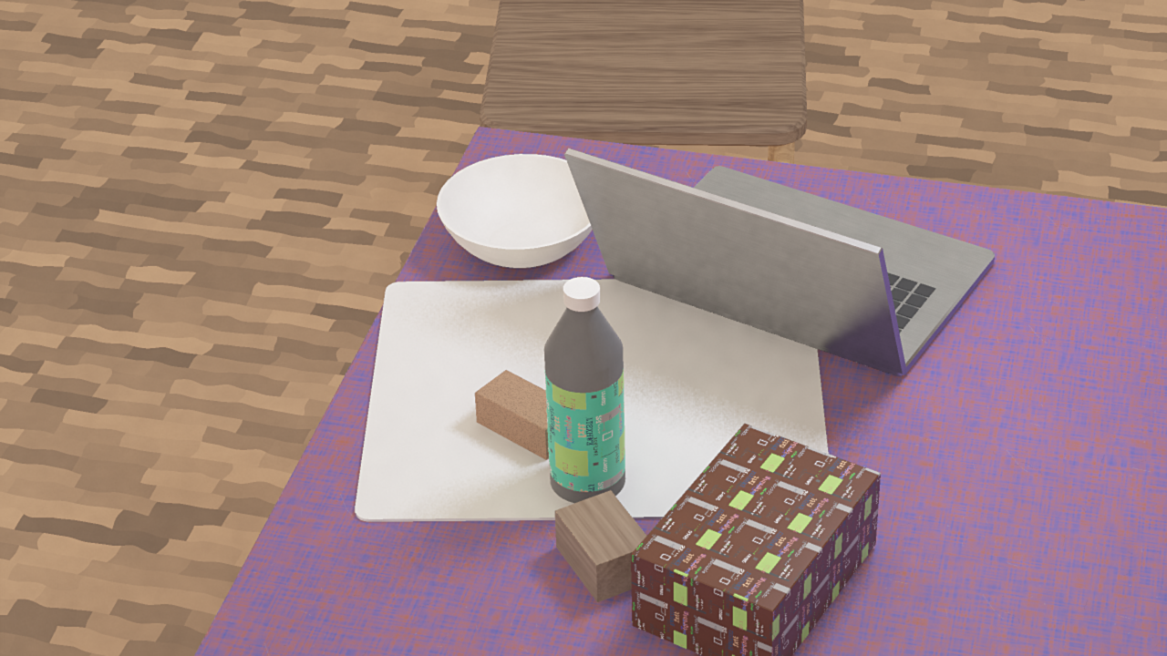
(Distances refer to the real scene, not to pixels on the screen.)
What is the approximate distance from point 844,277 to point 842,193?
363 millimetres

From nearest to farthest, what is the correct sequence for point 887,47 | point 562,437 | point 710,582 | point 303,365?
point 710,582, point 562,437, point 303,365, point 887,47

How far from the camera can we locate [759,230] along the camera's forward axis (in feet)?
6.614

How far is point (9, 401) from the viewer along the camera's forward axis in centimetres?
334.7

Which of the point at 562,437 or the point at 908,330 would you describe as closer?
the point at 562,437

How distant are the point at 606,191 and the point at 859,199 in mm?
359

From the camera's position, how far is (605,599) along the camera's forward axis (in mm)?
1896

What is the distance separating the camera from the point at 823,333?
2.115 metres

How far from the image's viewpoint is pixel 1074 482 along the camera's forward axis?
1.996 meters

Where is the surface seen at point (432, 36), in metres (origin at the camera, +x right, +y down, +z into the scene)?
(-0.273, -0.528, 4.146)

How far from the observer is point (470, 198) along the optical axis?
7.603 ft

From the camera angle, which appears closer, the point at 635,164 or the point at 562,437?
the point at 562,437

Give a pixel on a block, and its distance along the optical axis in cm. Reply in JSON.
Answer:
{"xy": [599, 543], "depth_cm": 188.8}

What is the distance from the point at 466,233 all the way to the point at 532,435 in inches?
13.15

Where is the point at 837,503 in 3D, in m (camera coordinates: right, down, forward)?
(0.206, 0.142, 1.857)

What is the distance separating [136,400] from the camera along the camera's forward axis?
334.1 centimetres

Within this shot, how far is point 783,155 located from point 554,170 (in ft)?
2.596

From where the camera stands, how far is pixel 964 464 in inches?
79.47

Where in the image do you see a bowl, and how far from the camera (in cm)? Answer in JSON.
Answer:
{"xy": [515, 210], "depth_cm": 233.3}
